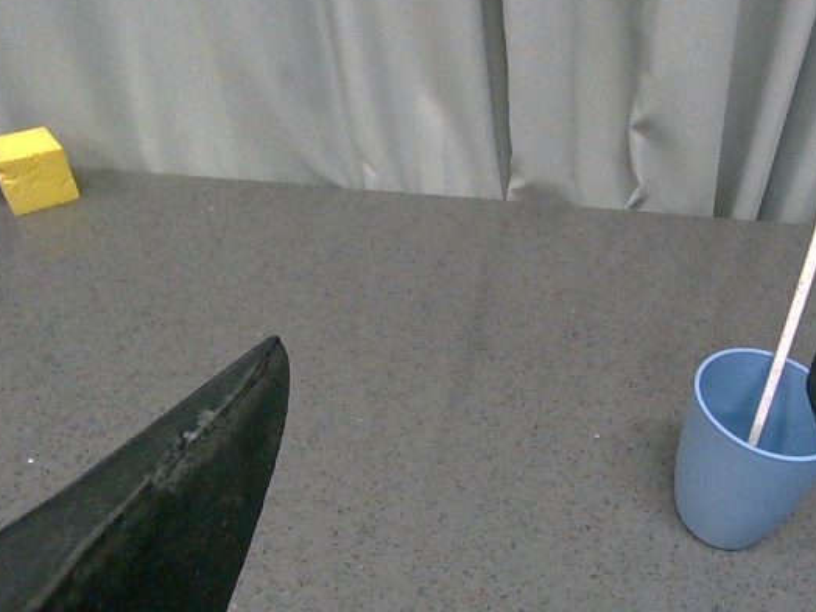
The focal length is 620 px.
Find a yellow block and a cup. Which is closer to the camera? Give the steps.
Yellow block: at (31, 168), depth ≈ 61.3 cm
Cup: at (740, 463), depth ≈ 31.1 cm
Depths: 31.1 < 61.3
Closer to the camera: cup
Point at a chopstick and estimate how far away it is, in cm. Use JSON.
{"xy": [799, 306], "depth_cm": 31.1}
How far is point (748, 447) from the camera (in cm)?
30.3
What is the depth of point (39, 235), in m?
0.600
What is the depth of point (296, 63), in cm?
62.6
